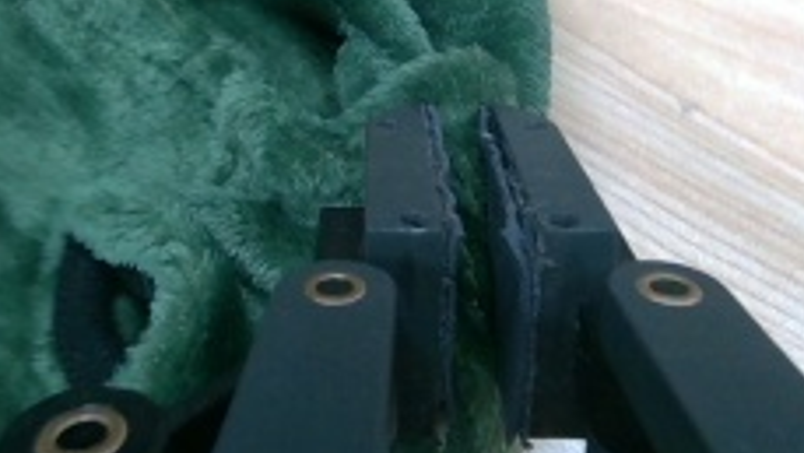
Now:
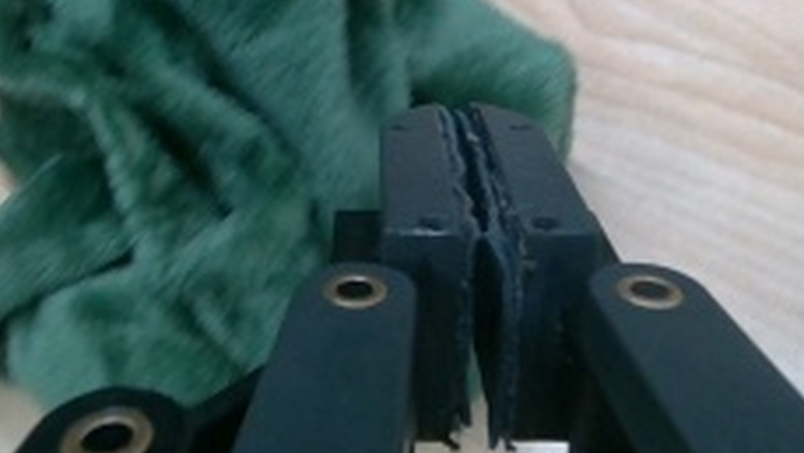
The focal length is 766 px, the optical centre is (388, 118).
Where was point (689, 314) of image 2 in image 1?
on the gripper
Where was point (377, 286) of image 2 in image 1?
on the gripper
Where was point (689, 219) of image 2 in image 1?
out of view
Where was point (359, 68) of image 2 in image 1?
moved
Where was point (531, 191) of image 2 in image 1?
on the gripper
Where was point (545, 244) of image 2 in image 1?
on the gripper
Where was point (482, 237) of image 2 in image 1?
on the gripper
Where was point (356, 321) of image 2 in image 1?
on the gripper
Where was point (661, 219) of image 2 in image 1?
out of view
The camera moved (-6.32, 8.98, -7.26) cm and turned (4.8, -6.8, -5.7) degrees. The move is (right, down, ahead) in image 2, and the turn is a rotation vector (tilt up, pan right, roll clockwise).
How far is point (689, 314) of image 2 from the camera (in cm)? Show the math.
Same point in image 1: it moves with the camera, so can't triangulate
Depth by eye ≈ 6.7 cm
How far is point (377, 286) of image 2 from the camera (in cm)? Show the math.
Same point in image 1: it moves with the camera, so can't triangulate
Depth by eye ≈ 7.1 cm
